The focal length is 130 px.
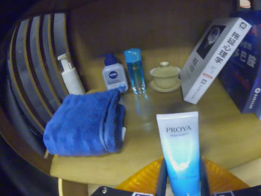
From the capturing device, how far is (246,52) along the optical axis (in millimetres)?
178

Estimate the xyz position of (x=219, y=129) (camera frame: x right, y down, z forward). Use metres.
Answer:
(0.161, 0.068, 0.199)

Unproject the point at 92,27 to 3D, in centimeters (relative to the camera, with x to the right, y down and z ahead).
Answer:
(-14.4, -23.8, 33.7)

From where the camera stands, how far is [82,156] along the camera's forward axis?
23.0cm

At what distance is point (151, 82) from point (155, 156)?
23.9cm

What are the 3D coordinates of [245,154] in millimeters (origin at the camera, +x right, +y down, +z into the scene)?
(178, 107, 136)

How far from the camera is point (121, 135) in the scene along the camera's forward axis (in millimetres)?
240

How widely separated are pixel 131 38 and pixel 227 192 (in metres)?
0.411

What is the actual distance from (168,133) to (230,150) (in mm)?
143

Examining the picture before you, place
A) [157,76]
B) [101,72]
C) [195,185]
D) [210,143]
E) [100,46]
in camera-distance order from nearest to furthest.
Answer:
[195,185]
[210,143]
[157,76]
[100,46]
[101,72]

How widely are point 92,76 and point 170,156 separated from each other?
39.5 centimetres

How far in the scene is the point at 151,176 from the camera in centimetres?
9.6

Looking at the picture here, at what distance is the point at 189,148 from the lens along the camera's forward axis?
0.360 feet

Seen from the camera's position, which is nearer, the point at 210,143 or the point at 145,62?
the point at 210,143

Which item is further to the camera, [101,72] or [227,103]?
[101,72]

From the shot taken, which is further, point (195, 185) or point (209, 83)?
point (209, 83)

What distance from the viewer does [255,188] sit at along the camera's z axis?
34 millimetres

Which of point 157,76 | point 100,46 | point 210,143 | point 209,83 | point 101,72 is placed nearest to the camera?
point 210,143

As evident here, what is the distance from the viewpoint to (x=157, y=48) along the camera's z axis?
1.195 ft

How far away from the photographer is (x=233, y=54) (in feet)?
0.761

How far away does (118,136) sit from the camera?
8.84 inches

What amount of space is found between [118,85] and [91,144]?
21.5cm

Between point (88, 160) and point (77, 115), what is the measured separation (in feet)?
0.315
